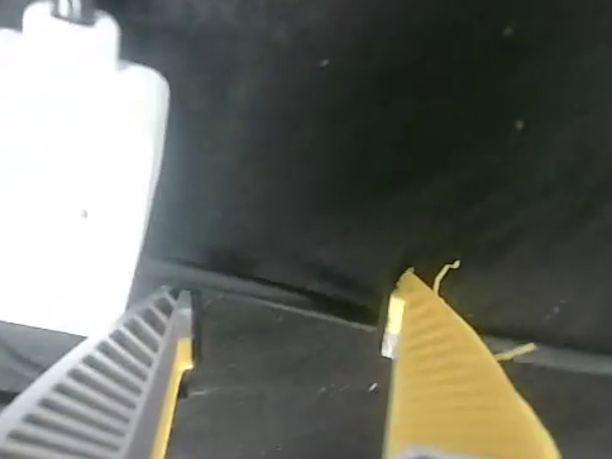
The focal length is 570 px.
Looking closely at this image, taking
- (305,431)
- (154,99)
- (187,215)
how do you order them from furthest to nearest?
(305,431), (187,215), (154,99)

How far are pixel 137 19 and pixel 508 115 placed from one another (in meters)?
0.06

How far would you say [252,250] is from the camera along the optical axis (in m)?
0.12

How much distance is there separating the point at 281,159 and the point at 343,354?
0.06 metres

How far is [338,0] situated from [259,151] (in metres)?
0.03

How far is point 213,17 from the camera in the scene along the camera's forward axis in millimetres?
88

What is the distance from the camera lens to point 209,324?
139 mm

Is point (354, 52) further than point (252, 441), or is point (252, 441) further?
point (252, 441)

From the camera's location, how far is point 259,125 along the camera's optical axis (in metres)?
0.10

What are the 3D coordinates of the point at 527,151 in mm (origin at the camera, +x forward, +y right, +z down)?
(106, 39, -14)

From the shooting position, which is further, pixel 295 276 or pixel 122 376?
pixel 295 276

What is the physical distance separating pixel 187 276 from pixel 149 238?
0.041 feet

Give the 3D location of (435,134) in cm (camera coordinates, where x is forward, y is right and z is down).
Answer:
(10.3, 2.3, -1.7)

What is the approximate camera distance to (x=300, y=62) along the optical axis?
0.09 metres

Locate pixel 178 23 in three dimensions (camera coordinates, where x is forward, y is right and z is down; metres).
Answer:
(0.088, -0.020, -0.032)

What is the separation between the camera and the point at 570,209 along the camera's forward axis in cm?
11.6

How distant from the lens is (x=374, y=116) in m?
0.10

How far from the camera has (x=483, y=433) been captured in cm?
8.8

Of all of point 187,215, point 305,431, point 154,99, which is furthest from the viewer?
point 305,431

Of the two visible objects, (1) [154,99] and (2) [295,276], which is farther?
(2) [295,276]

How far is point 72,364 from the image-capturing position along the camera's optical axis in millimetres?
96

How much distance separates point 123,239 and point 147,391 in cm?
2.6
